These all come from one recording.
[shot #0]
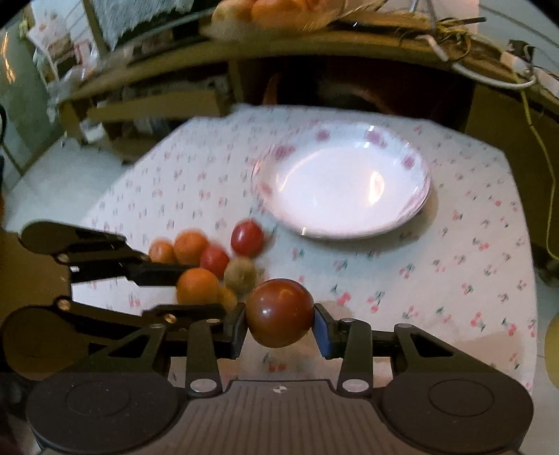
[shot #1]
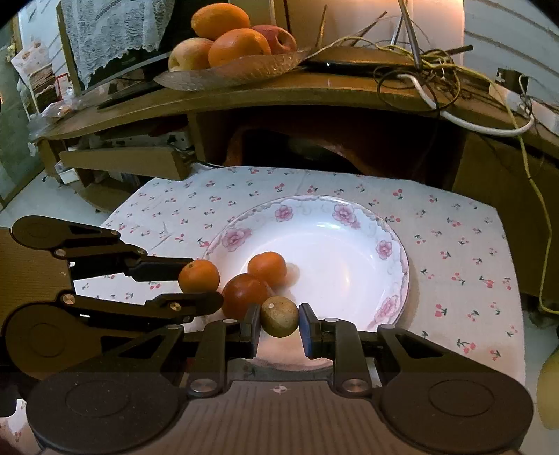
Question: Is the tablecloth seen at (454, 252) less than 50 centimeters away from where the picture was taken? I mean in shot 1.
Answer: yes

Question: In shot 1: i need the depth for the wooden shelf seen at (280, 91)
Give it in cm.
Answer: 28 centimeters

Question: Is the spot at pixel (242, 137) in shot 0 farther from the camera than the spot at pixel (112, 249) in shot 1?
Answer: yes

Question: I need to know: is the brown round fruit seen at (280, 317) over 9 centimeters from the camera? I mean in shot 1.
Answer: yes

